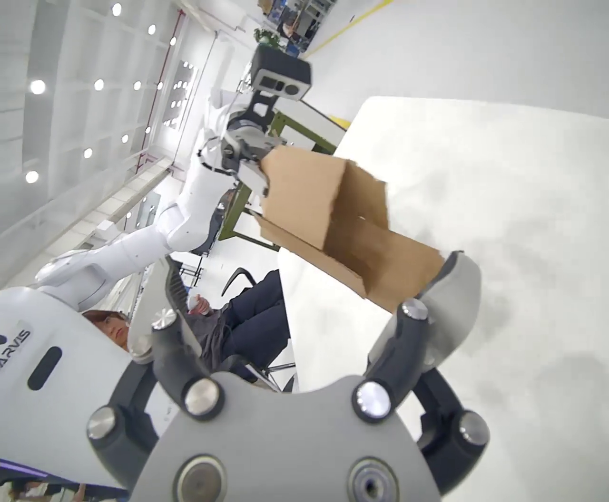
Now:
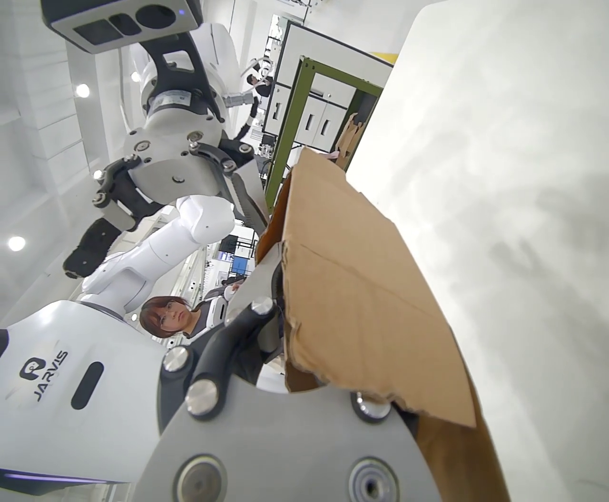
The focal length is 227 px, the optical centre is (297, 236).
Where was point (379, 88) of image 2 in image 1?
[334, 146]
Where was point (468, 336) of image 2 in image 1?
[384, 317]
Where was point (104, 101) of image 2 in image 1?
[58, 102]
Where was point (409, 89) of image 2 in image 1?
[355, 152]
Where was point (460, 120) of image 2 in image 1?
[384, 178]
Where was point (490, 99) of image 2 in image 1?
[401, 167]
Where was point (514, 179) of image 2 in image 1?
[411, 216]
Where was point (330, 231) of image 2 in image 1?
[310, 212]
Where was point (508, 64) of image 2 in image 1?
[413, 148]
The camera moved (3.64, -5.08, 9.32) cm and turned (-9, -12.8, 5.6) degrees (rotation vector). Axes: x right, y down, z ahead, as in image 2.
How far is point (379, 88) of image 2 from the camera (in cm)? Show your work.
Match in image 1: (334, 146)
Lens distortion: small
With the camera's turn undone = (334, 146) rotated by (9, 12.8, -5.6) degrees = (382, 87)
Parallax in x = 382 - 379 = 3 px, too small to triangulate
Depth ≈ 72.3 cm
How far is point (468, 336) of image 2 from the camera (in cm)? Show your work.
Match in image 1: (384, 317)
Lens distortion: too large to triangulate
Depth ≈ 22.8 cm
